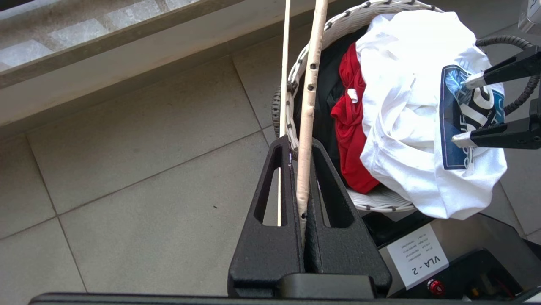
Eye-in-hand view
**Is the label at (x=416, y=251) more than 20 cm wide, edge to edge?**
no

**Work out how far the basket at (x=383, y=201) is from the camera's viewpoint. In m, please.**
The camera is 0.48 m from the basket at (x=383, y=201).

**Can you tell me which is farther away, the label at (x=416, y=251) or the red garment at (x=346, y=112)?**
Probably the label.

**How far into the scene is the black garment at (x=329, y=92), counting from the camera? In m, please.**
The black garment at (x=329, y=92) sits about 0.48 m away.

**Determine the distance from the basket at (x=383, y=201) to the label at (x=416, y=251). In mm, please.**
approx 148 mm

